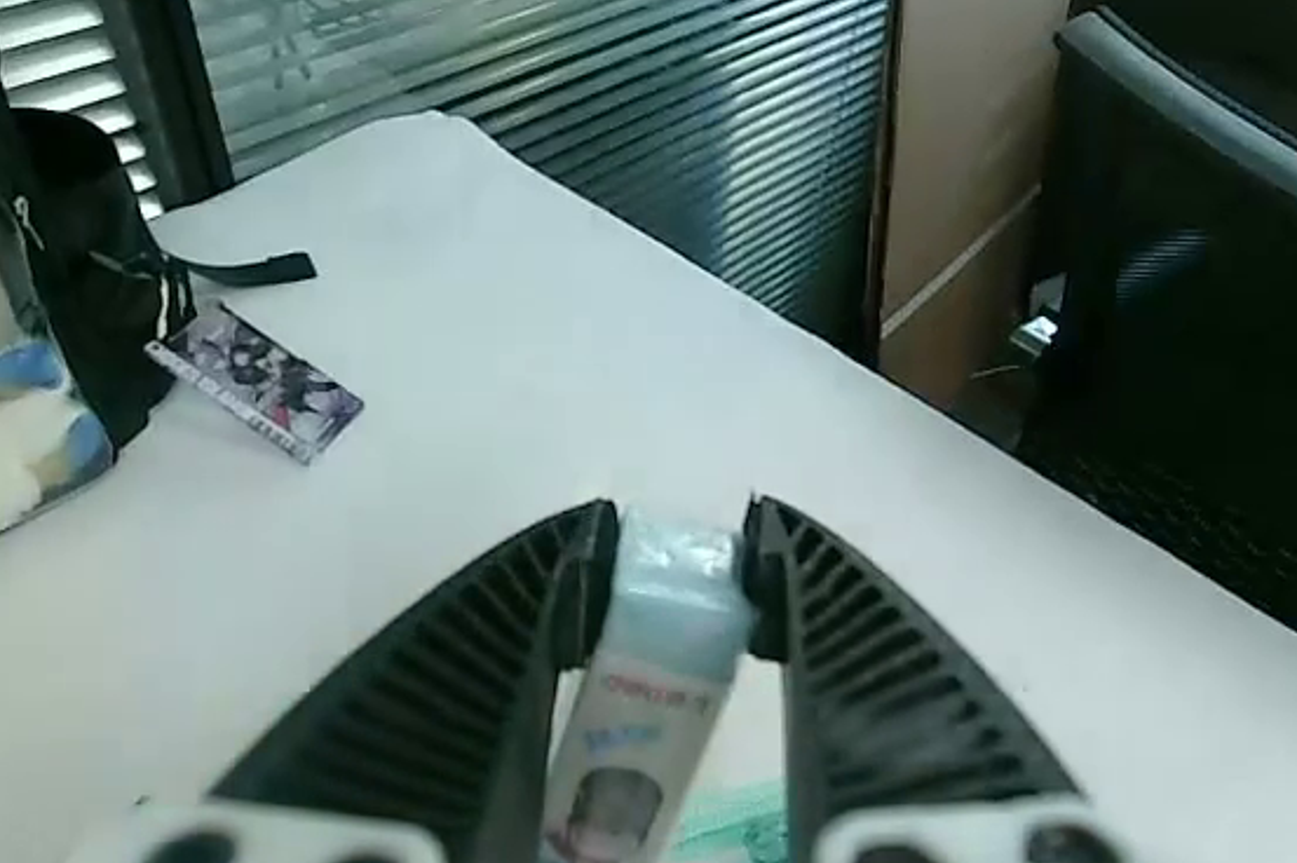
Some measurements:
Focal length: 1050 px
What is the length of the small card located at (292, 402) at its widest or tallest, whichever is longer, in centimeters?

My estimate is 9.6 centimeters.

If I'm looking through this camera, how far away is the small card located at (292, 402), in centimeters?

About 55.6 centimeters.

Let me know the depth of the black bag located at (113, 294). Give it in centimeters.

It's roughly 50.1 centimeters from the lens.

